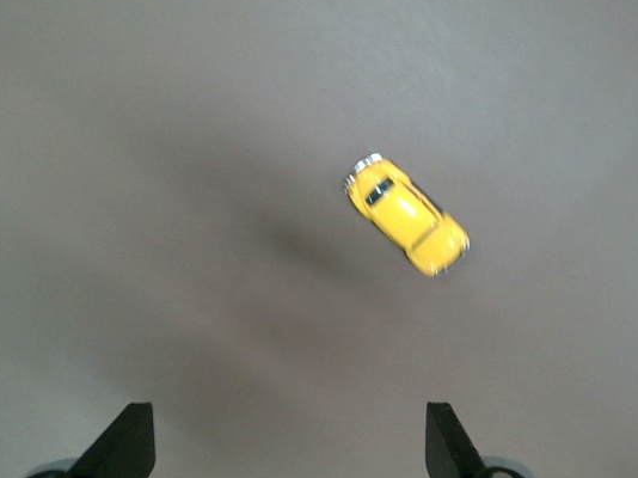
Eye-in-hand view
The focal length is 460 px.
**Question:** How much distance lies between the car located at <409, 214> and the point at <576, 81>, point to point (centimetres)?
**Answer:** 16.1 cm.

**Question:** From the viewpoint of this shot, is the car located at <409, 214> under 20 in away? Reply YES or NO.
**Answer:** YES.

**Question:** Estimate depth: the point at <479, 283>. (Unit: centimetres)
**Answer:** 39.0 cm.

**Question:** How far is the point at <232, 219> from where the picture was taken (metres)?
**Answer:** 0.390 m.

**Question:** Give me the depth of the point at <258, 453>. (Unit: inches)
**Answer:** 17.6 in.

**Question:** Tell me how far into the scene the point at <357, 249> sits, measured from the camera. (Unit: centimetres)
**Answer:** 39.0 cm.

